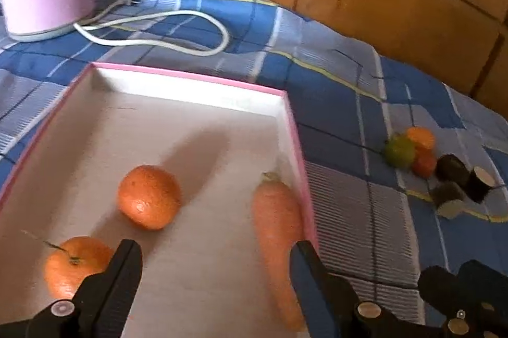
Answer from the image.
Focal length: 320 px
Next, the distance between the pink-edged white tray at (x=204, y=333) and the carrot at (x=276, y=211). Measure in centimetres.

8.3

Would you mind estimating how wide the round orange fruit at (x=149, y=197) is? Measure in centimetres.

3.7

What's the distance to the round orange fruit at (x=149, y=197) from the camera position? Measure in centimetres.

17.6

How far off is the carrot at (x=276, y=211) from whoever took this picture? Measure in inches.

7.4

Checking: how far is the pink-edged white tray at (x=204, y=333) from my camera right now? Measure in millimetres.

154

